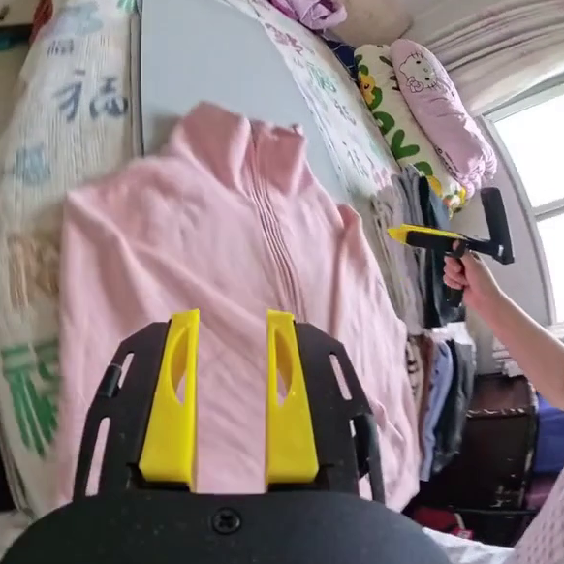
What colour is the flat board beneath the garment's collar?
The board is a pale grey.
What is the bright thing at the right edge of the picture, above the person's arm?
A window.
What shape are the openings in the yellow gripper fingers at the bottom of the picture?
The openings are long, narrow ovals with pointed ends.
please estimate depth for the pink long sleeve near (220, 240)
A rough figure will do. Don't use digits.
Three hundred one millimetres
